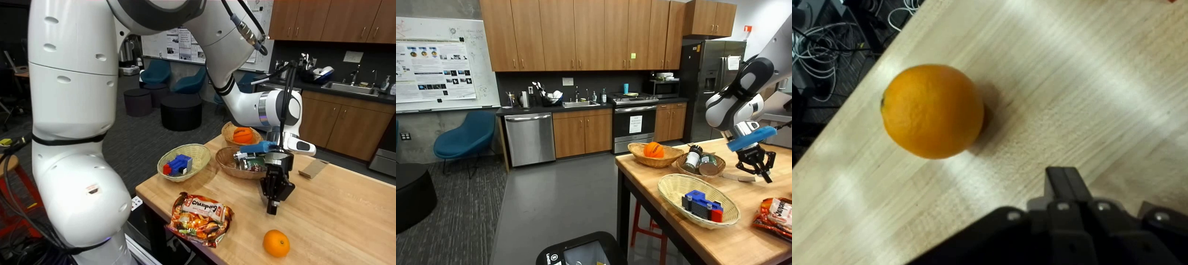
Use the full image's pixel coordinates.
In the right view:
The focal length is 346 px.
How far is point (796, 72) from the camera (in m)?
1.960
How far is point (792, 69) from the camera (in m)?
1.975
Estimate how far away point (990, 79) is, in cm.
21.9
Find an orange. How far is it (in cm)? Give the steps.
Position in the image: (933, 111)
Edges: (880, 112), (984, 112)
Span in the image = 984 - 880 = 104 px
Physical span ≈ 5.7 cm
Depth = focal length · physical span / span in the image = 346 · 5.7 / 104 = 19.0 cm
